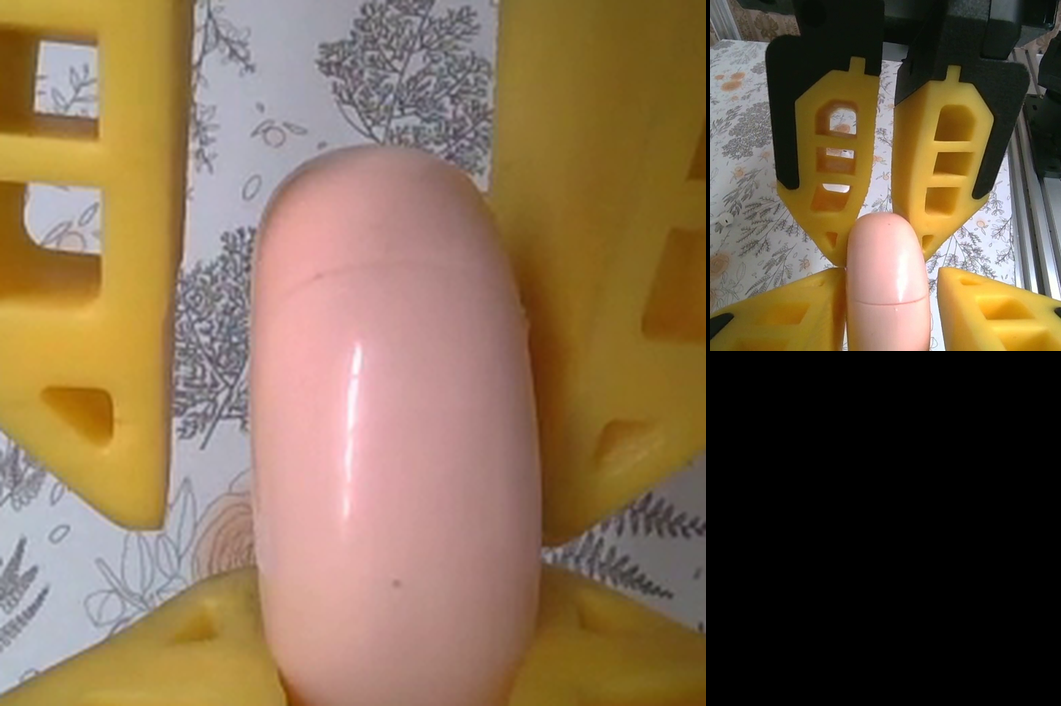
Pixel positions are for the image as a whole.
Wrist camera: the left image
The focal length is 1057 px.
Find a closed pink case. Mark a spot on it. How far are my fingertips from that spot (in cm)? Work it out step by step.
Where the fingertips would meet: pixel (390, 634), depth ≈ 9.3 cm
Closed pink case: pixel (397, 451), depth ≈ 6.6 cm
Forward = object depth - fingertip depth = 6.6 - 9.3 = -2.7 cm
Right of the fingertips ≈ 0.0 cm
Down from the fingertips ≈ -2.2 cm
Straight-line distance = sqrt(forward^2 + right^2 + down^2) = sqrt((-2.7)^2 + 0.0^2 + (-2.2)^2) = 3.5 cm
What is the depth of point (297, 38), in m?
0.313
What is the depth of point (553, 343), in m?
0.083
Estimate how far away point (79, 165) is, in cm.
6.8
